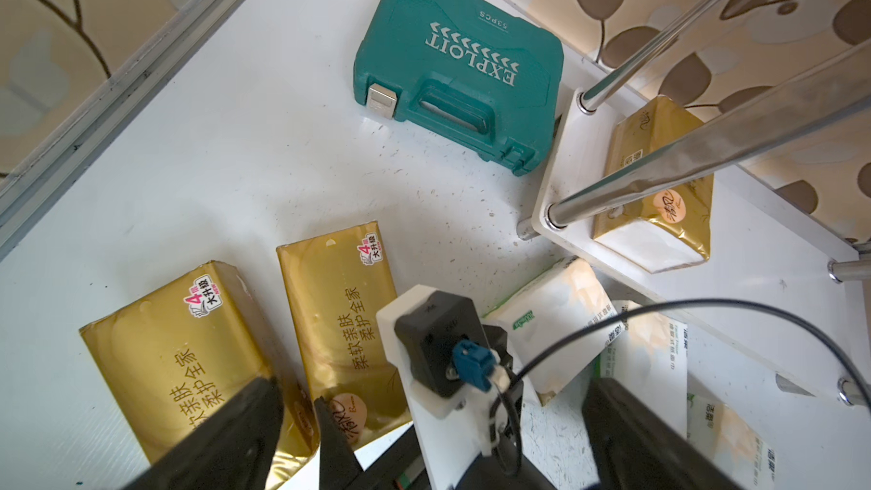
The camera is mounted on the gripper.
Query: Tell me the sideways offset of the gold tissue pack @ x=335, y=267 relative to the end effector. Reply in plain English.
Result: Approximately 8.1 centimetres left.
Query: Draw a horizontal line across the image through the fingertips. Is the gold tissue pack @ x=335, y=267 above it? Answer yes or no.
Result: Yes.
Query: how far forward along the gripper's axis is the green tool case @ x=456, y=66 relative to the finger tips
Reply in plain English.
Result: 34.4 centimetres in the pointing direction.
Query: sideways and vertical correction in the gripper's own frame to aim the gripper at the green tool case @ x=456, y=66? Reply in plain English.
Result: The gripper should go 2.6 centimetres right and 5.9 centimetres up.
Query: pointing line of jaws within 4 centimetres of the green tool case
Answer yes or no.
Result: No.
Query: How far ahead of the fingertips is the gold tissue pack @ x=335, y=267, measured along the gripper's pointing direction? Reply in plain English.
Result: About 15.2 centimetres along the axis.
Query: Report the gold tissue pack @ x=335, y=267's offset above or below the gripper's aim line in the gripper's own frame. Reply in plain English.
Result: Go 6.8 centimetres down.
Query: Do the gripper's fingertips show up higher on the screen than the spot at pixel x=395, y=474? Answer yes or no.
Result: Yes.
